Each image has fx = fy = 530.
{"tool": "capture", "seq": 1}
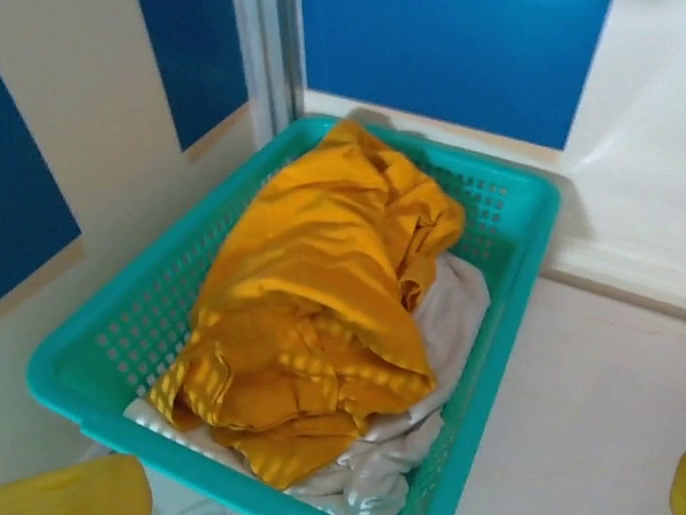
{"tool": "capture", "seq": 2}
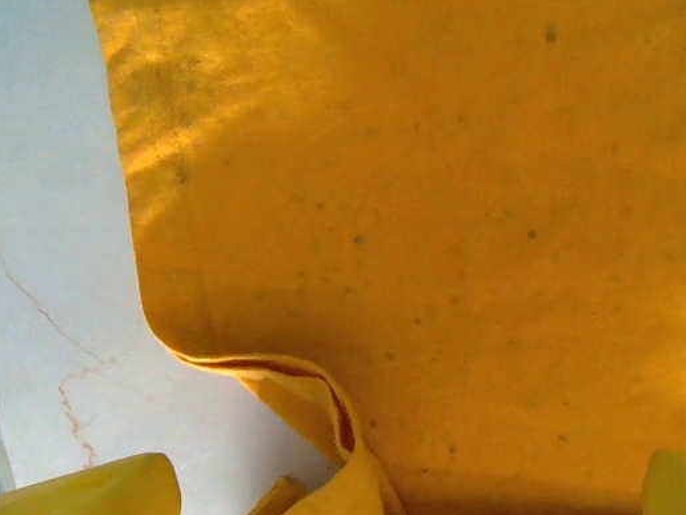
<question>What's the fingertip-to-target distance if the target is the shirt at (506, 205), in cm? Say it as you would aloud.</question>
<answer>Nine centimetres</answer>
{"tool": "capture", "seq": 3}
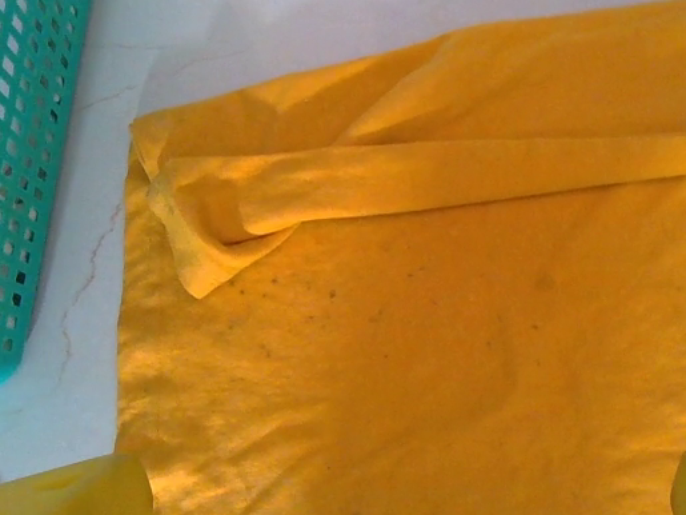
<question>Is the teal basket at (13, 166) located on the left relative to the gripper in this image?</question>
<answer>Yep</answer>
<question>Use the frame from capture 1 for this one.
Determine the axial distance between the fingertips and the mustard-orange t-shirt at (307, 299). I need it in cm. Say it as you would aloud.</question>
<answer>Twenty-seven centimetres</answer>
